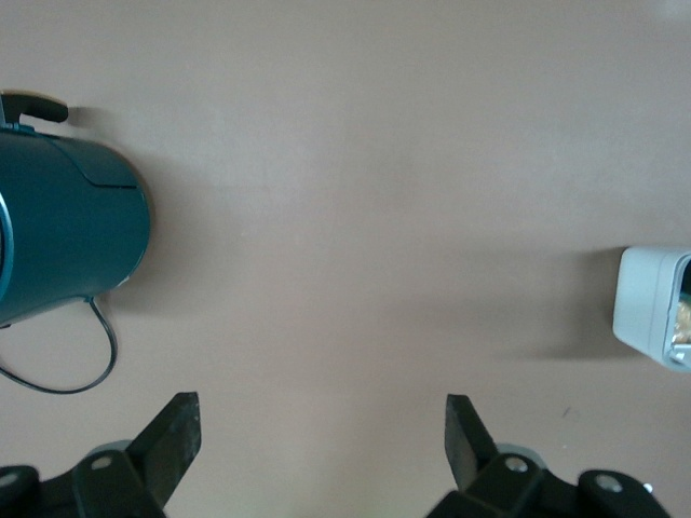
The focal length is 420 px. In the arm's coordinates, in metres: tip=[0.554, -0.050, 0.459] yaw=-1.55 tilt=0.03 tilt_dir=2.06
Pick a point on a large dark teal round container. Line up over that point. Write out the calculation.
Large dark teal round container: pixel (72, 202)
Going straight down, the gripper lands at: (350, 273)
Gap right in the image ≈ -0.308 m
Gap up in the image ≈ 0.106 m
Image right, in the arm's axes = (cos(yaw), sin(yaw)) = (cos(-1.55), sin(-1.55)) = (0.021, -1.000)
Image up, in the arm's axes = (-sin(yaw), cos(yaw)) = (1.000, 0.021)
Move = gap right × image right + gap up × image up = -0.308 × (0.021, -1.000) + 0.106 × (1.000, 0.021) = (0.100, 0.310) m
Goal = tip + move = (0.554, -0.050) + (0.100, 0.310) = (0.654, 0.260) m
Distance to move = √(0.100² + 0.310²) = 0.326 m
Lined up before moving (within 0.02 m)? 0.326 ≥ 0.02, so no
